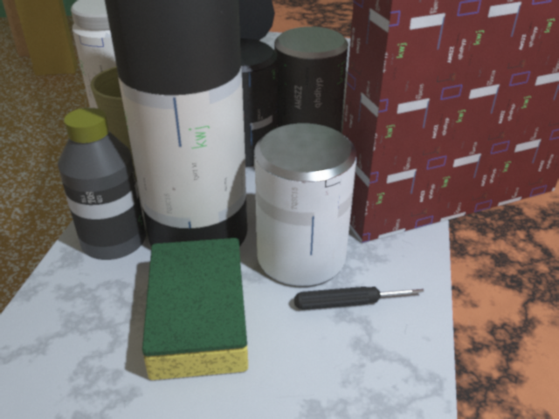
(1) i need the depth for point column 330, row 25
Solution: 895 mm.
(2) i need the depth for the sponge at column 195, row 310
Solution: 395 mm.
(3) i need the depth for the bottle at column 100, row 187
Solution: 435 mm.
